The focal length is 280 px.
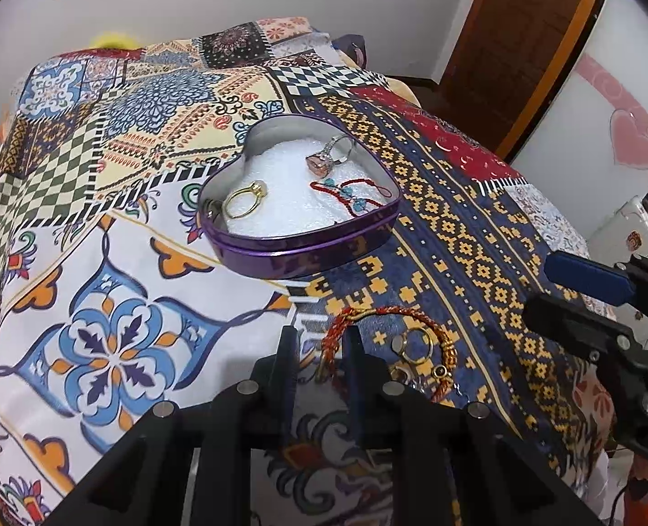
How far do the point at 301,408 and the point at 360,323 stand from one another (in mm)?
48

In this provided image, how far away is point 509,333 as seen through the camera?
0.128 metres

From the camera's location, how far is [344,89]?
28.1 centimetres

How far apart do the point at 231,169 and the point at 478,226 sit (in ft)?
0.517

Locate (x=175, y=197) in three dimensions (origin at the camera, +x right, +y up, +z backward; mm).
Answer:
(-93, 41, -154)

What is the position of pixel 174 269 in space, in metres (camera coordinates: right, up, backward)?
(-0.080, -0.003, -0.135)

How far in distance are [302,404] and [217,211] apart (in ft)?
0.330

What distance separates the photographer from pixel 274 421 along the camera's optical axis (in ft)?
0.224

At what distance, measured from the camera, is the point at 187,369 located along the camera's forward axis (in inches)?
4.18

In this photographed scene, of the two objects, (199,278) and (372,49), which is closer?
(199,278)

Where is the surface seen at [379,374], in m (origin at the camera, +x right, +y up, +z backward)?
(0.019, -0.037, -0.087)

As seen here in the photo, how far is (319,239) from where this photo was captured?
0.397 feet

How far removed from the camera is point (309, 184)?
144mm

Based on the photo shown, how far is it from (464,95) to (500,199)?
1.901m

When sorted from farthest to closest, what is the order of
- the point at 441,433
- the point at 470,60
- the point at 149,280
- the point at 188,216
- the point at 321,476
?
1. the point at 470,60
2. the point at 188,216
3. the point at 149,280
4. the point at 321,476
5. the point at 441,433

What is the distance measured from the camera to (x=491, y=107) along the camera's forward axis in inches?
52.68

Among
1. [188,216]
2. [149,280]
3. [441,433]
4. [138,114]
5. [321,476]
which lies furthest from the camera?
[138,114]

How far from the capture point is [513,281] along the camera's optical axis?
14.4 cm

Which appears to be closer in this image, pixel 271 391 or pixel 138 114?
pixel 271 391

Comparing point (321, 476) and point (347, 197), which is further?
point (347, 197)

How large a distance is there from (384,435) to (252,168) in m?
0.146

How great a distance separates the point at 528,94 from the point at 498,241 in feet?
5.514

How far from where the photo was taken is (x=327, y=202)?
0.139 meters
